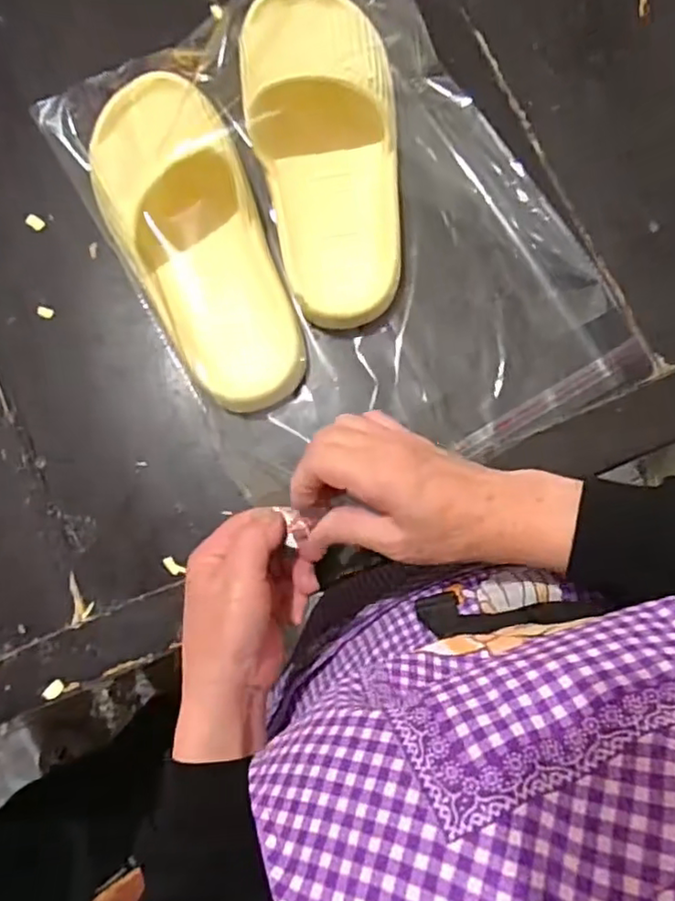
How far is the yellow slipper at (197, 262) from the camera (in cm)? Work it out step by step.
Opposite edges: (130, 81), (255, 412)
Actual size across the line of sight ≈ 23.8 cm
Size in the image = √((255 - 130)² + (412 - 81)²) = 354 px
Focal length ≈ 630 px
Depth = focal length · actual size / size in the image = 630 · 23.8 / 354 = 42.4 cm
